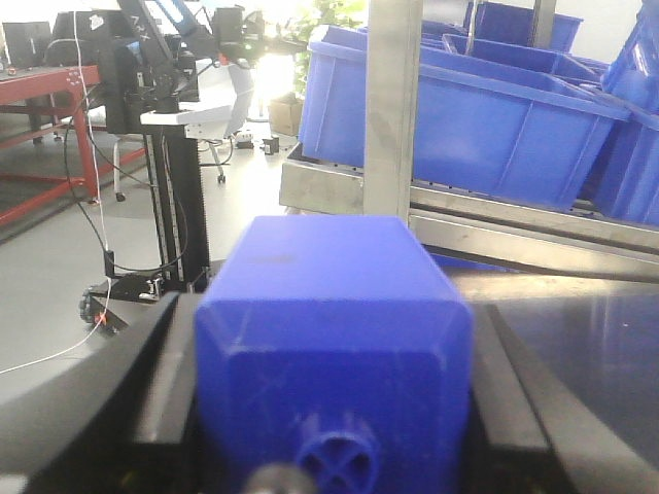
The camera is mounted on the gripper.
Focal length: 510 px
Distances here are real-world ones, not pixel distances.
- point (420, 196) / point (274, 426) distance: 66.8 cm
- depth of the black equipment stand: 124.3 cm
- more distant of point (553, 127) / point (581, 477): point (553, 127)
